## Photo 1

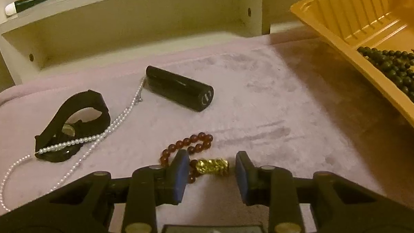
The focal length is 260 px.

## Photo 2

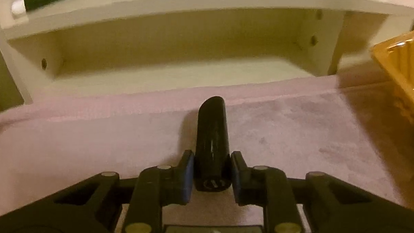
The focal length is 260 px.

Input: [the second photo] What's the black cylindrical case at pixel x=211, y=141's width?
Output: 2.0 centimeters
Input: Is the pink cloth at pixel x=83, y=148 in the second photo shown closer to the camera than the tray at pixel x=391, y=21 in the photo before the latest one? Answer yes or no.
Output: Yes
